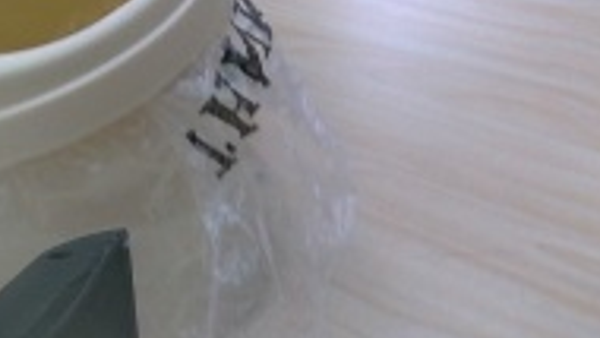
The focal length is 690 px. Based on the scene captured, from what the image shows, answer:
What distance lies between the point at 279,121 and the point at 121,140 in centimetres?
4.9

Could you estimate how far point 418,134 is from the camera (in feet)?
1.095

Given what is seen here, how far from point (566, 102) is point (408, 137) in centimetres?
7.9

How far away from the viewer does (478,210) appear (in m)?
0.294

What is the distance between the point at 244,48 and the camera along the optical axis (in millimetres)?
221

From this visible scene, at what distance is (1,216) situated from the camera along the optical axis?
0.186 metres

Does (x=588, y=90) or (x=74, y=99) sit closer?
(x=74, y=99)

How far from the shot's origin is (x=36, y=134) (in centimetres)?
17.2

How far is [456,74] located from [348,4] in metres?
0.093

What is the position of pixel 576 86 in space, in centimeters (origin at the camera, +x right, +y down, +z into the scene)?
(13.7, -4.1, 33.7)

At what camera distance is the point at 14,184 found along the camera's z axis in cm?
18.0

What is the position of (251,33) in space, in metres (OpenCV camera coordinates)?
(-0.015, -0.044, 0.228)

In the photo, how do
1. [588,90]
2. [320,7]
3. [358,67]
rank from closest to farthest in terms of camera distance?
[588,90] → [358,67] → [320,7]

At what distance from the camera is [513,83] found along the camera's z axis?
0.347 metres

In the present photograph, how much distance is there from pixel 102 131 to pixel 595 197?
207 mm

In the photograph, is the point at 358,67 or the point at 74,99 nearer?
the point at 74,99

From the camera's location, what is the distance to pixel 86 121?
0.578 ft

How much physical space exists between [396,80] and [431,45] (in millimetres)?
33

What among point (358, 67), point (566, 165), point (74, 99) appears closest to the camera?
point (74, 99)

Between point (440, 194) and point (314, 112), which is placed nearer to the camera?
point (314, 112)

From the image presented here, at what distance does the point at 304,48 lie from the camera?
39.5 centimetres

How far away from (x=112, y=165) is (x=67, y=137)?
0.057ft

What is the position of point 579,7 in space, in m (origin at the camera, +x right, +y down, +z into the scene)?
(0.155, -0.089, 0.380)
